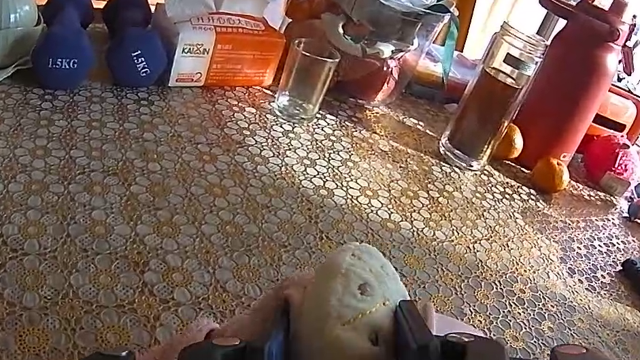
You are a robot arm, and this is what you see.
Question: From this vantage point, how far off is the red bottle? Reply in plain English. If it isn't there, say null.
Answer: The image puts the red bottle at a depth of 0.603 metres.

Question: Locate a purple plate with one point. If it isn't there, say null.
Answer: null

